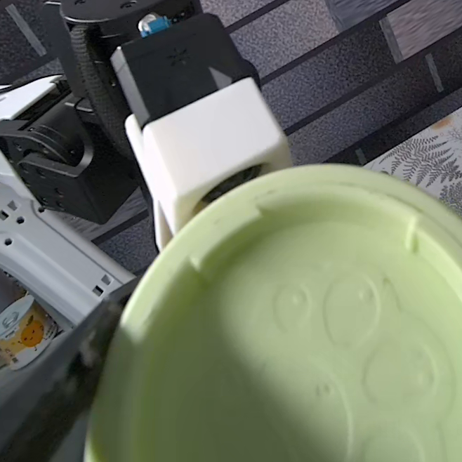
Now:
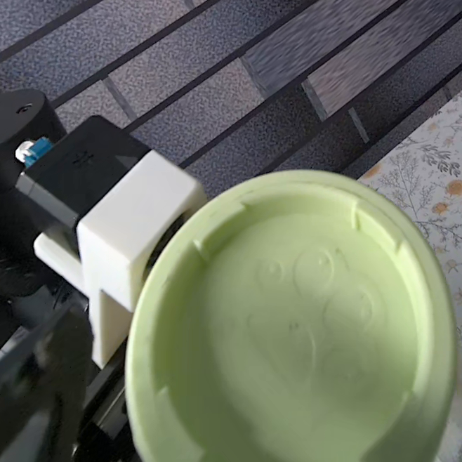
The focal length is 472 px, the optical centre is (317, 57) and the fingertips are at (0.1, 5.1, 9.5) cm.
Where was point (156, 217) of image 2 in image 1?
[224, 159]
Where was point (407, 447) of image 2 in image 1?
out of view
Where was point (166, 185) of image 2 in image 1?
[246, 121]
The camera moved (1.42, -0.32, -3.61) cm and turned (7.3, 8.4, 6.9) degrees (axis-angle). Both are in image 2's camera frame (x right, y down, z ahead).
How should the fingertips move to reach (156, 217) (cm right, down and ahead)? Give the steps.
In image 1: (224, 159)
Lens distortion: small, but non-square pixels can throw off triangulation
Estimated depth ≈ 12.9 cm
Right of the camera ≈ -4.4 cm
Down from the camera ≈ 4.1 cm
From the fingertips = (right, down, depth) - fingertips = (-4.4, 4.1, 12.9) - (0.1, 5.1, 9.5) = (-4.5, -1.0, 3.4) cm
Between the fingers? no
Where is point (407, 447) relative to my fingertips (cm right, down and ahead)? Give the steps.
In image 1: out of view, so can't triangulate
Estimated depth ≈ 9.5 cm
Right of the camera ≈ 1.8 cm
Down from the camera ≈ 7.4 cm
From the fingertips = (right, down, depth) - fingertips = (1.8, 7.4, 9.5) - (0.1, 5.1, 9.5) = (1.7, 2.3, 0.0) cm
Between the fingers? no
